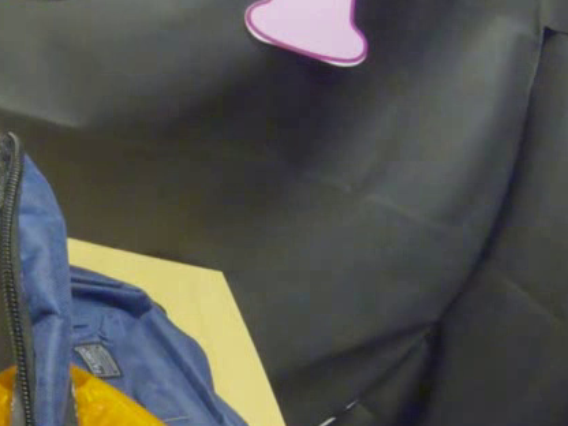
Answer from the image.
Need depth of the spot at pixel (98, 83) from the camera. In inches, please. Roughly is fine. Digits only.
19
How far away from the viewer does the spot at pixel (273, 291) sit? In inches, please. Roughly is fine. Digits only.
27
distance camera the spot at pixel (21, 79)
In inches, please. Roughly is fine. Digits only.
18
